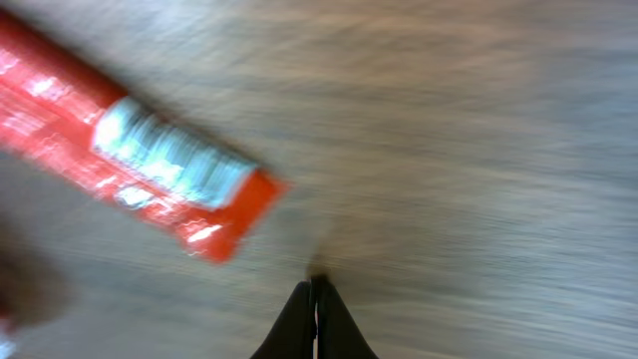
- How far off is point (576,239) from whoever took this picture (metres)?
- around 0.076 meters
- How far off is point (142,106) from whoever took this picture (metres)?
- around 0.078 meters
- How far off is point (344,319) from whoever took this picture (metres)?
- around 0.069 meters
- How far off is point (339,210) from whoever took this picture (metres)?
- around 0.083 meters
- How far off is point (395,180) from whoever took this picture (metres)?
- around 0.077 meters
- How far off is point (596,333) from whoever took this picture (metres)?
- around 0.087 meters
- I want to know how far point (544,250) is from the camera. (in metres)
- around 0.078 meters
- Between point (395,180) and point (344,319), what's the distance (metres)?
- around 0.033 meters
